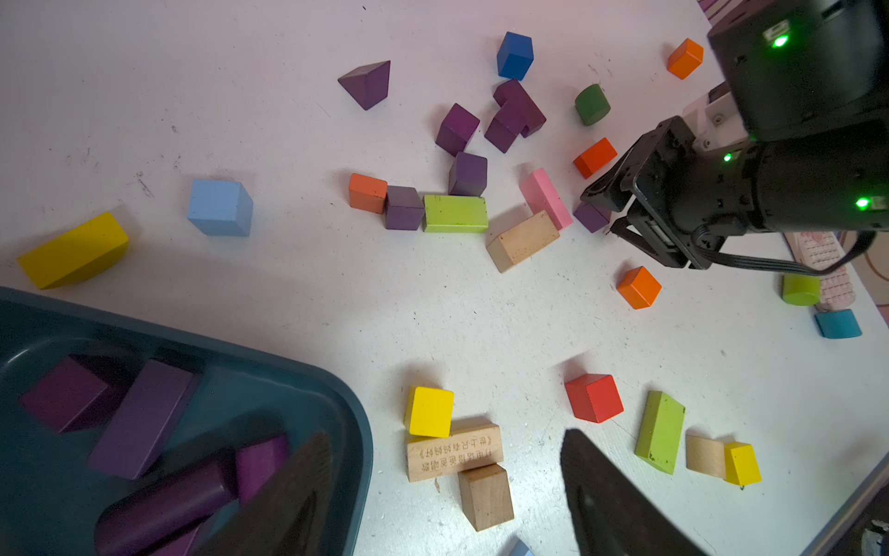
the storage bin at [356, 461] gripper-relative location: 5 centimetres to the left, then 9 centimetres down, then 6 centimetres forward
